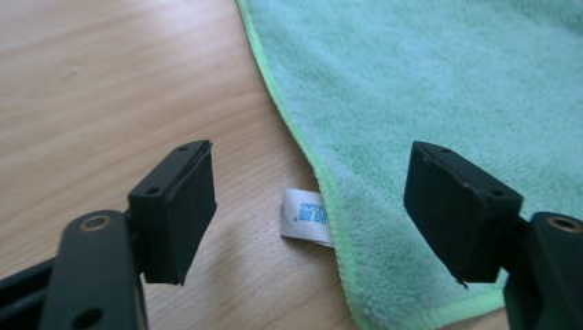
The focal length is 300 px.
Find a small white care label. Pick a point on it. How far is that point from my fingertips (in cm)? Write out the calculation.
Where the fingertips would meet: at (318, 170), depth ≈ 11.2 cm
Small white care label: at (304, 216), depth ≈ 13.1 cm
Forward = object depth − fingertip depth = 13.1 − 11.2 = 1.9 cm
Right of the fingertips ≈ -0.4 cm
Down from the fingertips ≈ 2.1 cm
Distance = √(forward² + right² + down²) = √(1.9² + (-0.4)² + 2.1²) = 2.9 cm
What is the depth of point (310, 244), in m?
0.131
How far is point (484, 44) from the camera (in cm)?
20.2
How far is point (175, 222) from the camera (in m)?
0.074
